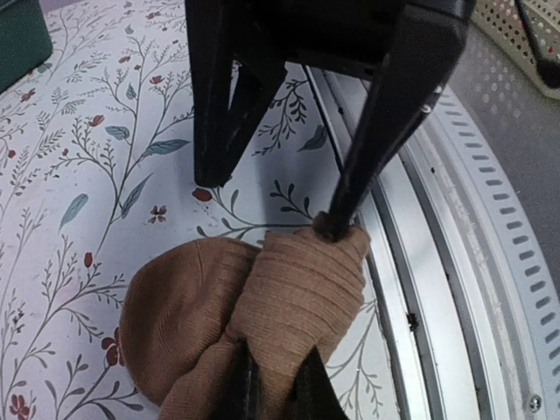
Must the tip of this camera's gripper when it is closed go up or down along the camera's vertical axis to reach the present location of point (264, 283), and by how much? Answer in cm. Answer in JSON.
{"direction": "up", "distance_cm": 2.8}

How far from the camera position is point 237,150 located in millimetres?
127

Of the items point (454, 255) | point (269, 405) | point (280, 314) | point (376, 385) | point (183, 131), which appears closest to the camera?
point (269, 405)

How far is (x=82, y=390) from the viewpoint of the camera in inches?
3.84

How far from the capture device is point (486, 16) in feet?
1.015

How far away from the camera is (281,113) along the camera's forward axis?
187 mm

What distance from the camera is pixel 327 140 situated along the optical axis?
17.7cm

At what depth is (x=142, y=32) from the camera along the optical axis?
247mm

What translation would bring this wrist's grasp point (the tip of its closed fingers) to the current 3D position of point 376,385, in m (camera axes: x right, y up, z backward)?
(0.043, -0.026, -0.015)

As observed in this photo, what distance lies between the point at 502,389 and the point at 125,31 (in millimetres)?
419

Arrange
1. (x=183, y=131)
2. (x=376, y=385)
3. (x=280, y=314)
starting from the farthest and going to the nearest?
(x=183, y=131)
(x=376, y=385)
(x=280, y=314)

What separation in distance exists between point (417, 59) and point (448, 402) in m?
0.142

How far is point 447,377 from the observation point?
10.9 cm

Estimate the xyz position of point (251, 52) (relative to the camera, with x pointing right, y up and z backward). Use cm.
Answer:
(-1.0, 6.1, -10.7)

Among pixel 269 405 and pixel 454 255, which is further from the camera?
pixel 454 255

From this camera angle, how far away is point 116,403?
9.7 centimetres

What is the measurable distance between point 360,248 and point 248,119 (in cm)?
7.3

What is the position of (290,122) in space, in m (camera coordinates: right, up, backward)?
(0.008, 0.052, -0.183)

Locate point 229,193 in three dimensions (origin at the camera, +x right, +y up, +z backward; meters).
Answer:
(-0.025, 0.006, -0.154)

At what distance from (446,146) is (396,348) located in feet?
0.454

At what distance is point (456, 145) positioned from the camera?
0.182 meters

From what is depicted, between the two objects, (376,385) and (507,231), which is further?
(507,231)

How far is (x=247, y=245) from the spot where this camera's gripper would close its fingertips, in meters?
0.050

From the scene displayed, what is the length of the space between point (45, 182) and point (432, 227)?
237 millimetres

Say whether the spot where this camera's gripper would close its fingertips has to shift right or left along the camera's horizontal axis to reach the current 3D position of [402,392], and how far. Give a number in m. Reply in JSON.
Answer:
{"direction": "right", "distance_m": 0.056}

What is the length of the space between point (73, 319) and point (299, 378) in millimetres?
113
